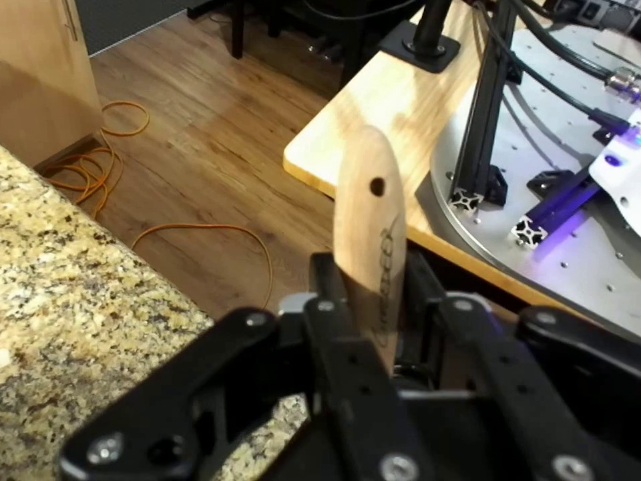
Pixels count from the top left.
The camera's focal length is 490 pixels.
Prompt: Is the surface at [207, 51] more distant from the camera than 300 cm?
Response: no

Prompt: Locate a handle and estimate the distance from the camera (centimeters).
Response: [368, 201], 14.8 cm

